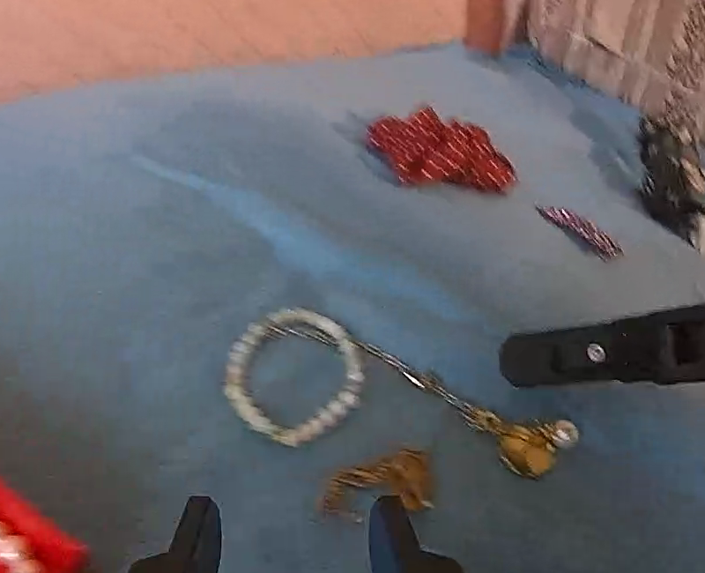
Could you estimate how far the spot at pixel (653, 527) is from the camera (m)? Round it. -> Roughly 0.18 metres from the viewpoint.
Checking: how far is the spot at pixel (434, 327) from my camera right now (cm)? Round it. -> Roughly 24 centimetres.
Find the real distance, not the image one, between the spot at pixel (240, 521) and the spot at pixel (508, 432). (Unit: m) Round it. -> roughly 0.11 metres
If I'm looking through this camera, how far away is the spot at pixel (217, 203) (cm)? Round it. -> It's roughly 29 centimetres from the lens.
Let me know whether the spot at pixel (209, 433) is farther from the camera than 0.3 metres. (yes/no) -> No.
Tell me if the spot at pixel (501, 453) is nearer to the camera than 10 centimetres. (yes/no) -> No.
